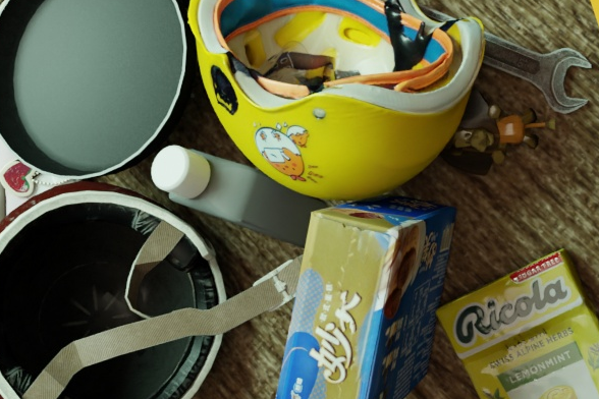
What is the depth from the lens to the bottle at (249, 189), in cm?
78.8
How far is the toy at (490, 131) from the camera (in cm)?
78.8
